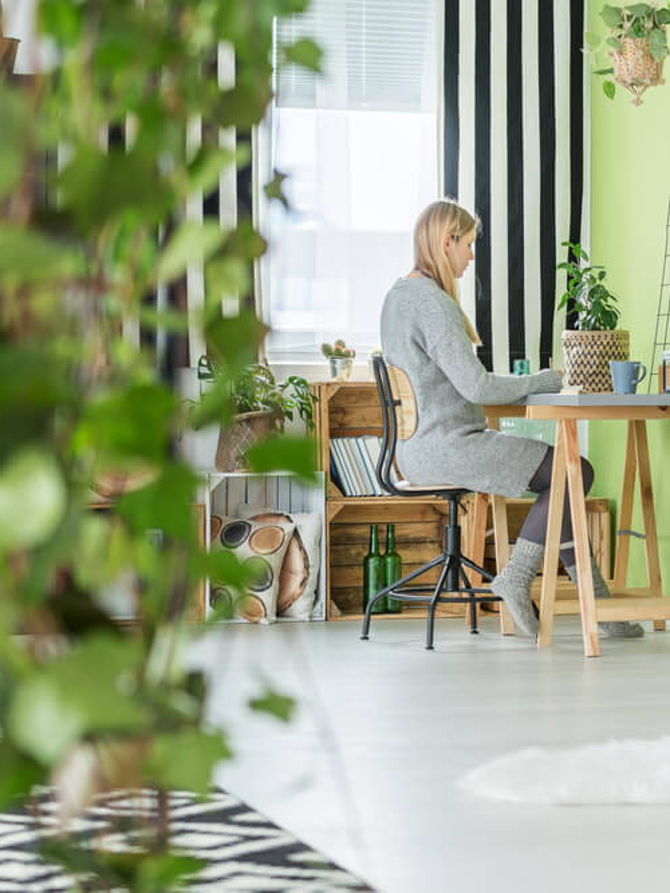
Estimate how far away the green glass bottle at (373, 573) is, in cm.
1165.0
